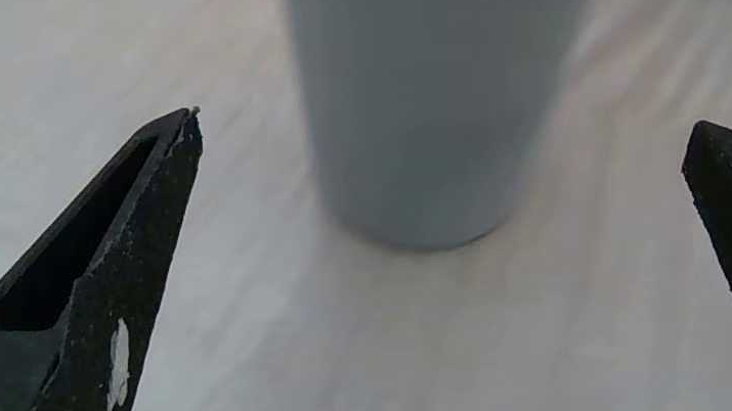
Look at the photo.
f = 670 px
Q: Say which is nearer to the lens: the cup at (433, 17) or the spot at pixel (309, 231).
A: The cup at (433, 17)
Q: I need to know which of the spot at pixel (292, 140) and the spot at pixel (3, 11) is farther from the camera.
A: The spot at pixel (3, 11)
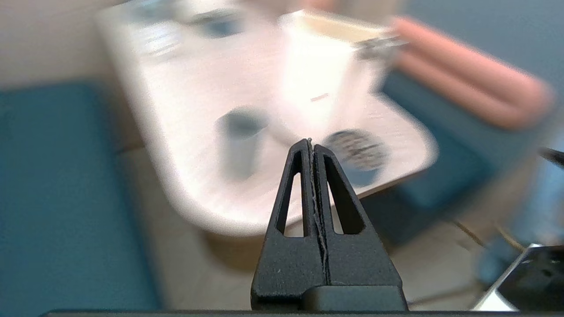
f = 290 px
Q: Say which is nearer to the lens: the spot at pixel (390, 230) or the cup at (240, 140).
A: The cup at (240, 140)
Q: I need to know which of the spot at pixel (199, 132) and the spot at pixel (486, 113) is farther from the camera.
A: The spot at pixel (486, 113)
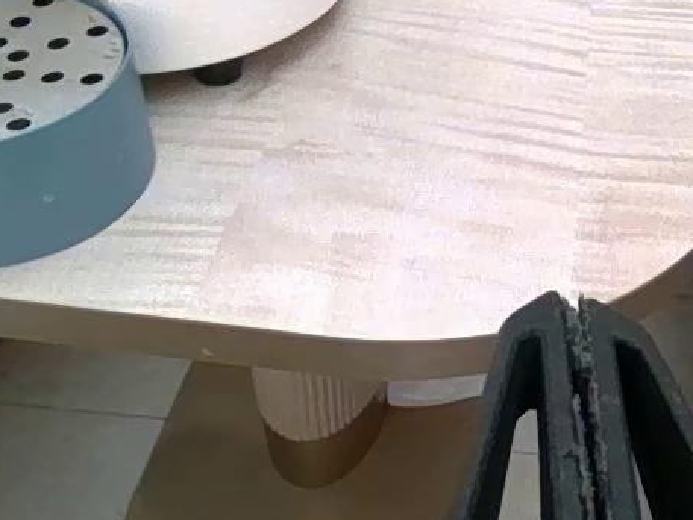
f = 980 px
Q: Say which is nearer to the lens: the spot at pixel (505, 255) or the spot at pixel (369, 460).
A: The spot at pixel (505, 255)
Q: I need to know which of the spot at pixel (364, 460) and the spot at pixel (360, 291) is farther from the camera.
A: The spot at pixel (364, 460)
